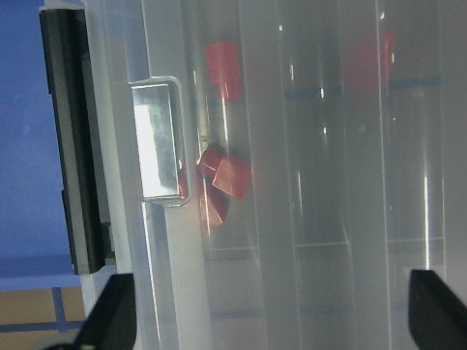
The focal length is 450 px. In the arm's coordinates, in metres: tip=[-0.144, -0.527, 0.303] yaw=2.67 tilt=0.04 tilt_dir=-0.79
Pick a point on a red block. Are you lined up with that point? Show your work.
Red block: at (222, 55)
Where the gripper would land: (260, 147)
Offset right in the image ≈ -0.036 m
Offset up in the image ≈ 0.093 m
Image right, in the arm's axes = (cos(yaw), sin(yaw)) = (cos(2.67), sin(2.67)) = (-0.891, 0.454)
Image up, in the arm's axes = (-sin(yaw), cos(yaw)) = (-0.454, -0.891)
Move = offset right × image right + offset up × image up = -0.036 × (-0.891, 0.454) + 0.093 × (-0.454, -0.891) = (-0.010, -0.099) m
New position = tip + move = (-0.144, -0.527) + (-0.010, -0.099) = (-0.154, -0.626) m
Length of the move = √((-0.010)² + (-0.099)²) = 0.100 m
Lined up (within 0.02 m)? 0.100 ≥ 0.02, so no
